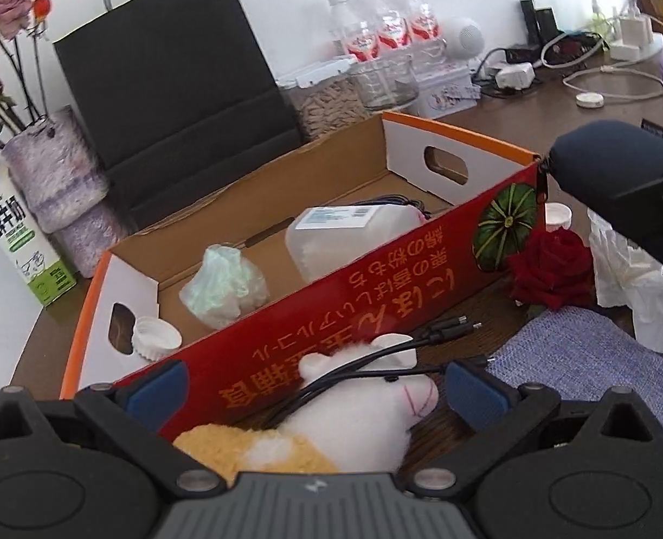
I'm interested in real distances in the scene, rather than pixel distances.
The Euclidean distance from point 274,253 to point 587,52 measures 75.8 cm.
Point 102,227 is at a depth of 51.5 cm.
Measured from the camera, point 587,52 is 62.0 cm away.
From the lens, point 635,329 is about 17.4 cm away.
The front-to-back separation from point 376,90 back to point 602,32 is 11.6 cm.
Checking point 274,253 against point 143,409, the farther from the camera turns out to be point 274,253.
